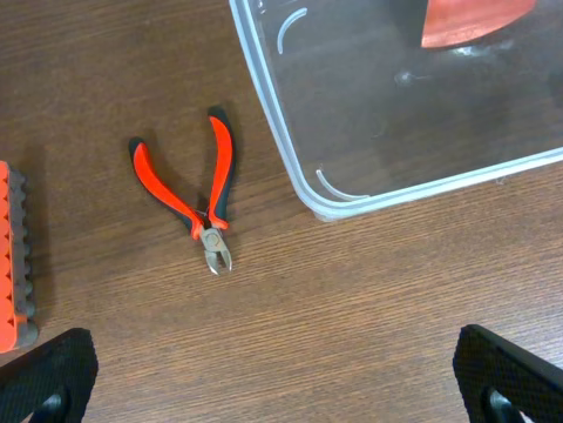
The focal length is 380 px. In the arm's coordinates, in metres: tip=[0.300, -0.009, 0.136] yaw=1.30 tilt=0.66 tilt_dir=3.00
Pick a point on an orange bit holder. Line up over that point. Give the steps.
Orange bit holder: pixel (12, 329)
Where the gripper would land: (298, 313)
Offset right in the image ≈ -0.170 m
Offset up in the image ≈ -0.011 m
Image right, in the arm's axes = (cos(yaw), sin(yaw)) = (cos(1.30), sin(1.30)) = (0.267, 0.964)
Image up, in the arm's axes = (-sin(yaw), cos(yaw)) = (-0.964, 0.267)
Move = offset right × image right + offset up × image up = -0.170 × (0.267, 0.964) + (-0.011) × (-0.964, 0.267) = (-0.035, -0.167) m
Goal = tip + move = (0.300, -0.009) + (-0.035, -0.167) = (0.265, -0.176) m
Distance to move = √((-0.035)² + (-0.167)²) = 0.171 m
Lined up before the move (within 0.02 m)? 0.171 ≥ 0.02, so no
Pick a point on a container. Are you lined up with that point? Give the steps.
Container: pixel (406, 121)
Where the gripper would land: (298, 313)
Offset right in the image ≈ 0.072 m
Offset up in the image ≈ 0.126 m
Image right, in the arm's axes = (cos(yaw), sin(yaw)) = (cos(1.30), sin(1.30)) = (0.267, 0.964)
Image up, in the arm's axes = (-sin(yaw), cos(yaw)) = (-0.964, 0.267)
Move = offset right × image right + offset up × image up = 0.072 × (0.267, 0.964) + 0.126 × (-0.964, 0.267) = (-0.102, 0.103) m
Goal = tip + move = (0.300, -0.009) + (-0.102, 0.103) = (0.198, 0.094) m
Distance to move = √((-0.102)² + 0.103²) = 0.145 m
Lined up (within 0.02 m)? 0.145 ≥ 0.02, so no
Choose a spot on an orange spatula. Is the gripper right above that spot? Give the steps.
Orange spatula: pixel (460, 19)
Where the gripper would land: (298, 313)
Offset right in the image ≈ 0.107 m
Offset up in the image ≈ 0.190 m
Image right, in the arm's axes = (cos(yaw), sin(yaw)) = (cos(1.30), sin(1.30)) = (0.267, 0.964)
Image up, in the arm's axes = (-sin(yaw), cos(yaw)) = (-0.964, 0.267)
Move = offset right × image right + offset up × image up = 0.107 × (0.267, 0.964) + 0.190 × (-0.964, 0.267) = (-0.155, 0.154) m
Goal = tip + move = (0.300, -0.009) + (-0.155, 0.154) = (0.145, 0.145) m
Distance to move = √((-0.155)² + 0.154²) = 0.218 m
Lined up (within 0.02 m)? 0.218 ≥ 0.02, so no
